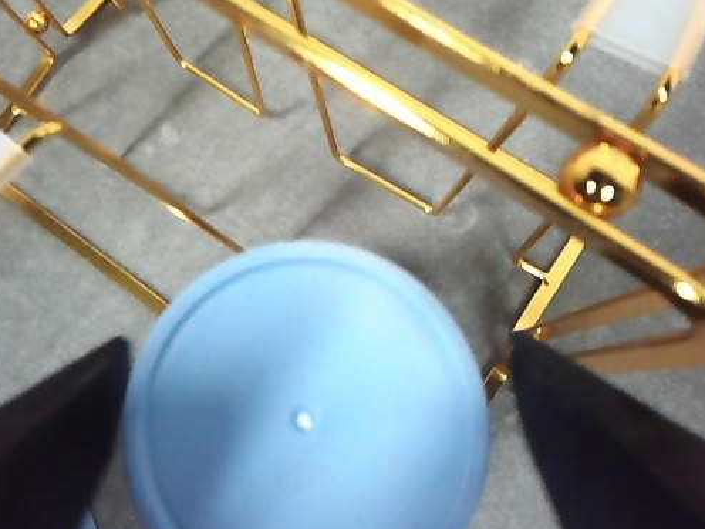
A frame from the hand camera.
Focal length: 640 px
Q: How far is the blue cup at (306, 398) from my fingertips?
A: 2.6 cm.
